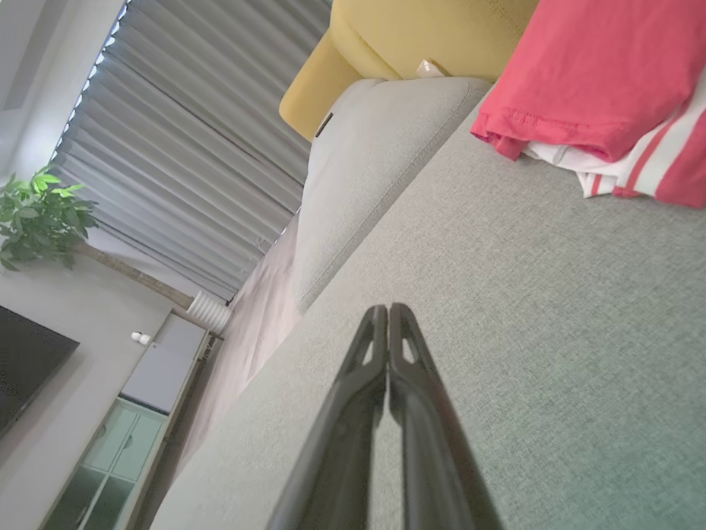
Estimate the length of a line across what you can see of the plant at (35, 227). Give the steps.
Real span ~ 81.1 cm
Edge pixels: (12, 270), (62, 182)
Span in pixels = sqrt((62 - 12)**2 + (270 - 182)**2) = 101 px
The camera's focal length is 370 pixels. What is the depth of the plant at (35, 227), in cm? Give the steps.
Distance from the camera = focal length * real span / span in pixels = 370 * 81.1 / 101 = 297.1 cm
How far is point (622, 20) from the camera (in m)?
0.186
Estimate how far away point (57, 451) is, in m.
2.053
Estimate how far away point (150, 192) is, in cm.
365.7
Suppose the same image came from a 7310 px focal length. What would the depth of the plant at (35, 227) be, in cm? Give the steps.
Distance from the camera = focal length * real span / span in pixels = 7310 * 81.1 / 101 = 5869.7 cm
